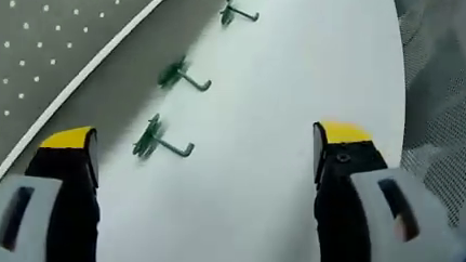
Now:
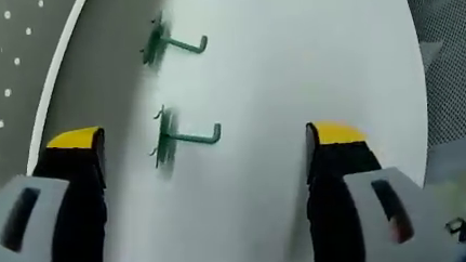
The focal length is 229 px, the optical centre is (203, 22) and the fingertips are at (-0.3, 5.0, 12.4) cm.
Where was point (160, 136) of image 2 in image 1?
[145, 133]
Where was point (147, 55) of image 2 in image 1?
[163, 80]
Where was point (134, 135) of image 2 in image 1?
[127, 132]
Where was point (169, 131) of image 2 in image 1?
[155, 135]
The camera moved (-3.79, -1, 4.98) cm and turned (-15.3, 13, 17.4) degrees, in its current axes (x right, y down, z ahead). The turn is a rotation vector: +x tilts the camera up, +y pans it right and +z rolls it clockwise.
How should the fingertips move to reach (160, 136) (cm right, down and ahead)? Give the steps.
Match in image 1: (145, 133)
Lens distortion: too large to triangulate
Depth by eye ≈ 13.9 cm
Right of the camera ≈ -2.9 cm
Down from the camera ≈ 7.7 cm
From the fingertips = (right, down, depth) - fingertips = (-2.9, 7.7, 13.9) - (-0.3, 5.0, 12.4) = (-2.6, 2.7, 1.5) cm
Between the fingers? no
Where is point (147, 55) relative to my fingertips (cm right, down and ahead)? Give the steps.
Match in image 1: (163, 80)
Lens distortion: small
With the camera's turn undone = (163, 80) rotated by (15.3, -13, -17.4) degrees = (120, 37)
Parallax in x = 120 - 147 = -27 px
Pixels from centre = 120 - 203 = -83 px
Depth = (focal length · move right - pixels from centre · move ahead) / parallax = (229 · (-3.79) - (-83) · 4.98) / (-27) = (-867.91 - (-413.34)) / (-27) = -454.57 / (-27) = 16.8 cm
Right of the camera ≈ -4.3 cm
Down from the camera ≈ 2.5 cm
From the fingertips = (right, down, depth) - fingertips = (-4.3, 2.5, 16.8) - (-0.3, 5.0, 12.4) = (-4.0, -2.5, 4.4) cm
Between the fingers? no
